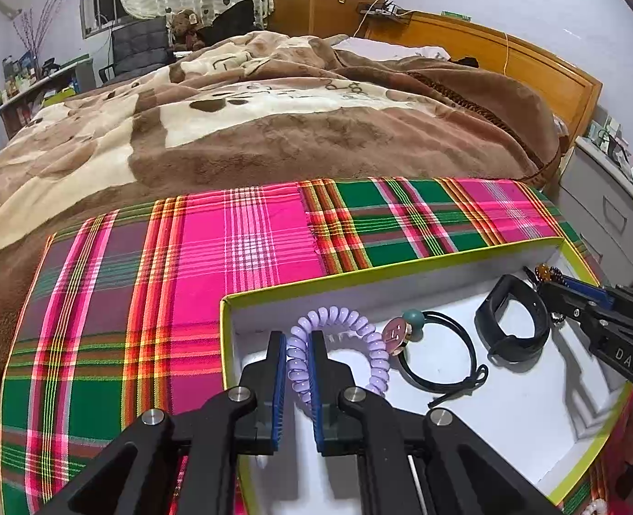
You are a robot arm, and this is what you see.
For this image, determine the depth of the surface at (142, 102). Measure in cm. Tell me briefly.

From where the picture was taken, the surface at (142, 102) is about 53.3 cm away.

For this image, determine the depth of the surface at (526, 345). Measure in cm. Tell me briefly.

From where the picture was taken, the surface at (526, 345) is about 12.6 cm away.

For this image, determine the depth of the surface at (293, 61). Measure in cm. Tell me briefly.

From where the picture was taken, the surface at (293, 61) is about 81.8 cm away.

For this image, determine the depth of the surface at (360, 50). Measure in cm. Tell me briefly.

From where the picture was taken, the surface at (360, 50) is about 112.0 cm away.

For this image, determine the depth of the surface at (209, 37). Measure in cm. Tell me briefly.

From where the picture was taken, the surface at (209, 37) is about 143.7 cm away.

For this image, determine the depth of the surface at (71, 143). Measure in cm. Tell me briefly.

From where the picture was taken, the surface at (71, 143) is about 41.0 cm away.

